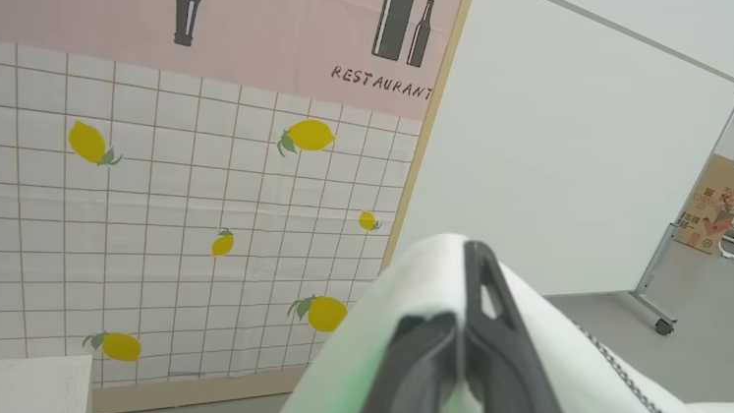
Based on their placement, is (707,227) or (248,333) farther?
(707,227)

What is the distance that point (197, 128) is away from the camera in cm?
71.8

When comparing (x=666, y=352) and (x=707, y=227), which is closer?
(x=666, y=352)

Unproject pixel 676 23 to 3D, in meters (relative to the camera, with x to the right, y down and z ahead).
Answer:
(0.813, -0.489, 1.172)

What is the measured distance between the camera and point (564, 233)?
1.40m

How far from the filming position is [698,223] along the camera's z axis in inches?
101.59

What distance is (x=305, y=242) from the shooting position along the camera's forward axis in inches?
34.16

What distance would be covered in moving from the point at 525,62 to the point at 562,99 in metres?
0.17

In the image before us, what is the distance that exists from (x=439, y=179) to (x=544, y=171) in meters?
0.32

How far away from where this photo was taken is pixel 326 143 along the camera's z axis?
31.17 inches

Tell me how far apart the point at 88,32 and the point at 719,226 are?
3.07 m

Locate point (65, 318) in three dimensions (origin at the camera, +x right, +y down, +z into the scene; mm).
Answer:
(-454, 170, 787)

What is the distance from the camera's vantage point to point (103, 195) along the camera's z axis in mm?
718

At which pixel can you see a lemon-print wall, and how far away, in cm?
(108, 211), 73.3 cm

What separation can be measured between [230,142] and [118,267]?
25.8 cm

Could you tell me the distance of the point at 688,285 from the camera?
2094 mm

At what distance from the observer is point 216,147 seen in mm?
739
